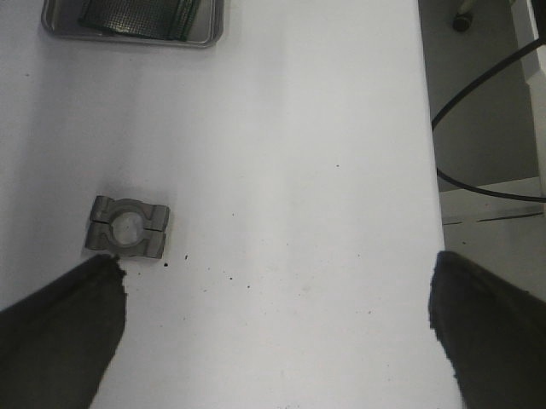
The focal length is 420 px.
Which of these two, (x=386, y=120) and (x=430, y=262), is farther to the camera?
(x=386, y=120)

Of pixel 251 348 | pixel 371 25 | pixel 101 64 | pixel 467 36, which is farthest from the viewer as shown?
pixel 467 36

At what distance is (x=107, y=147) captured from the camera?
0.325m

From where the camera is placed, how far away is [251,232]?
31.5 centimetres

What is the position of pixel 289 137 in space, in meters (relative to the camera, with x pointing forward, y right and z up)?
(0.340, 0.013, 0.039)

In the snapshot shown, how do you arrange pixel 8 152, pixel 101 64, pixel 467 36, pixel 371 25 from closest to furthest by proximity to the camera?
pixel 8 152 < pixel 101 64 < pixel 371 25 < pixel 467 36

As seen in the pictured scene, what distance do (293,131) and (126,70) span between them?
5.73 inches

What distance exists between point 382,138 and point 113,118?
0.712ft

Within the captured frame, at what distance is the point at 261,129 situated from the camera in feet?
1.115

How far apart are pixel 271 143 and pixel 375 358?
0.580ft

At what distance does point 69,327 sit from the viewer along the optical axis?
0.078 meters

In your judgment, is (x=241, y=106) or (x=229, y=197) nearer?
(x=229, y=197)

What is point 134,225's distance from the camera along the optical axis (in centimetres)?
30.4

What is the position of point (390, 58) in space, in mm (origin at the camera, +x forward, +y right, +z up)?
(368, 102, 111)

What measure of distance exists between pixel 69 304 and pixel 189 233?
0.235 meters

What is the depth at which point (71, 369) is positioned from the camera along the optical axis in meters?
0.080

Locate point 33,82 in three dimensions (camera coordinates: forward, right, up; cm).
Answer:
(33.6, -19.1, 8.2)

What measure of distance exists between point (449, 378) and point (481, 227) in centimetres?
44.2

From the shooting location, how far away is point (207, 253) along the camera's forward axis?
308 millimetres

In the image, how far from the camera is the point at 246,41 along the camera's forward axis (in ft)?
1.190

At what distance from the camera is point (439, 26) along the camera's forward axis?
53.02 inches

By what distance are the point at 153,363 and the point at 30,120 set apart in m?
0.206

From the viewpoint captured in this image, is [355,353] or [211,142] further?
[211,142]
